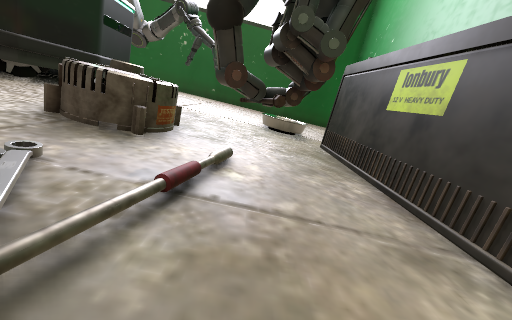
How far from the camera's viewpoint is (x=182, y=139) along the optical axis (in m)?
0.343

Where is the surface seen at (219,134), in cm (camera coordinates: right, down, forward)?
(-7.0, -4.9, 44.9)

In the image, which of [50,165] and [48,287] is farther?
[50,165]

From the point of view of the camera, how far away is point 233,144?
0.394 metres

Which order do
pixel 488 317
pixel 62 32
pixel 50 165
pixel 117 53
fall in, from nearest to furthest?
pixel 488 317 → pixel 50 165 → pixel 62 32 → pixel 117 53

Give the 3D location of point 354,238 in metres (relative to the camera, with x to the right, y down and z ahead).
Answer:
(0.075, 0.060, 0.179)

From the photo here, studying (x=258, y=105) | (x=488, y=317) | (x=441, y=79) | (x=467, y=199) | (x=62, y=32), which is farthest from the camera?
(x=258, y=105)

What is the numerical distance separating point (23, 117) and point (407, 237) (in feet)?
1.362

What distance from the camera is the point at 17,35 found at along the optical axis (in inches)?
18.35

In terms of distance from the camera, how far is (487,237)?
0.190 metres

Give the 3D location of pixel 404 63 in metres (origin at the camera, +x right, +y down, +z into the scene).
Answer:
(0.221, -0.143, 0.347)

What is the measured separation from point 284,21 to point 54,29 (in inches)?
23.97

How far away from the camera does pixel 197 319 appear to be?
8.8cm

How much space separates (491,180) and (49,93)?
490 millimetres

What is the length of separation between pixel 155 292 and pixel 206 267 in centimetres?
2.6

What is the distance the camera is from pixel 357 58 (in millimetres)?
1520

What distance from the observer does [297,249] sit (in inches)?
5.77

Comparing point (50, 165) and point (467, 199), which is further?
point (467, 199)

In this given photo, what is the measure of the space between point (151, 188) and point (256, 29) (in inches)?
61.67

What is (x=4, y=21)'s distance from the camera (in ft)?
1.486

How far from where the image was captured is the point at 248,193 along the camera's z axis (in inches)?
8.34

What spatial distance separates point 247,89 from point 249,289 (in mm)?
145

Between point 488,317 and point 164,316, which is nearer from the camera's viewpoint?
point 164,316
